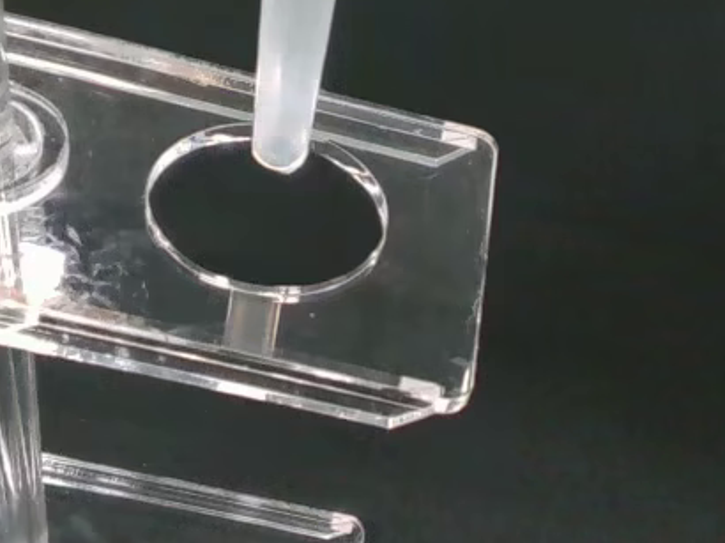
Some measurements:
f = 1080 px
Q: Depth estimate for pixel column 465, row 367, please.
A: 7.3 inches
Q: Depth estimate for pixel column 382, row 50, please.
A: 22.4 inches
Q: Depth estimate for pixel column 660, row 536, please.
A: 15.4 inches
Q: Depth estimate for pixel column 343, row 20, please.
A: 23.0 inches
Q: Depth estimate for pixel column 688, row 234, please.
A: 20.1 inches
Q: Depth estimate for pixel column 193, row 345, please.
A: 7.1 inches
